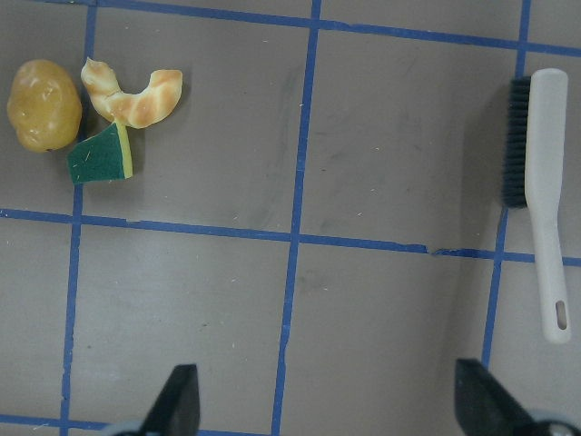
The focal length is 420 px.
Side to side, the width of the green-and-yellow sponge is about 6.3 cm.
distance from the golden croissant seen at [138, 112] to the cream brush seen at [546, 182] is roughly 42.9 cm
The cream brush is at a depth of 43.4 cm.
By my estimate, the golden croissant is 43.9 cm from the camera.
The green-and-yellow sponge has a depth from the camera of 43.6 cm.
